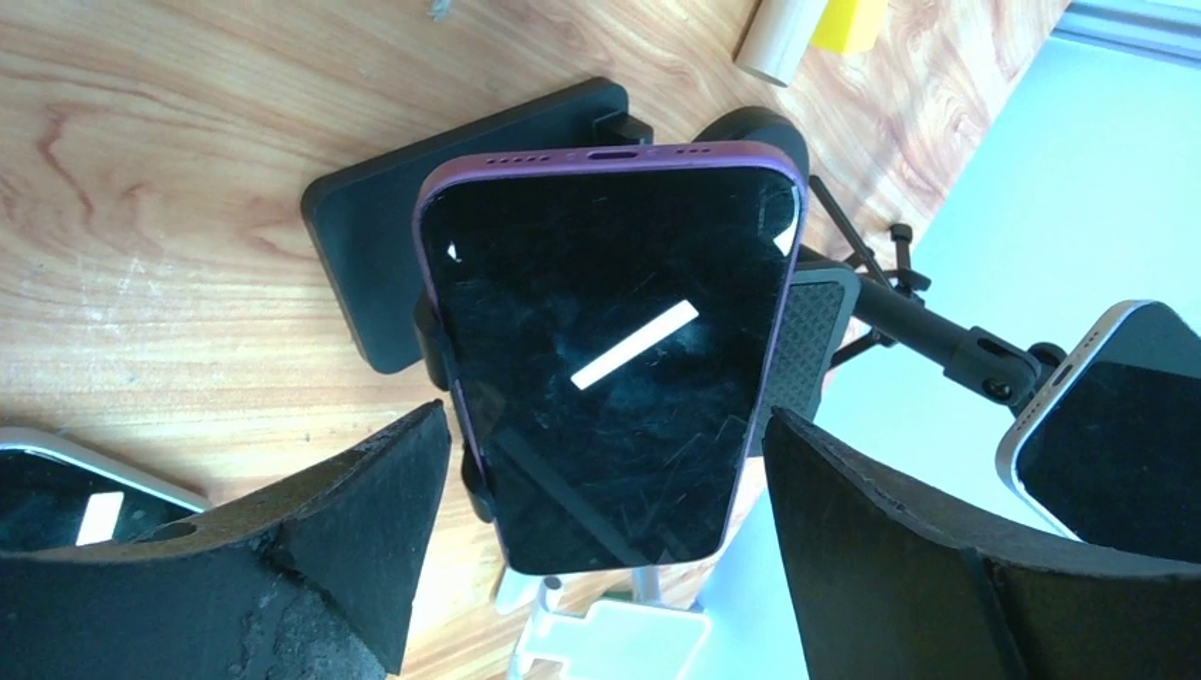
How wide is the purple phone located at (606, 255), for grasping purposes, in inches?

2.5 in

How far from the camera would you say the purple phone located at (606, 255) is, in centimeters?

10.5 cm

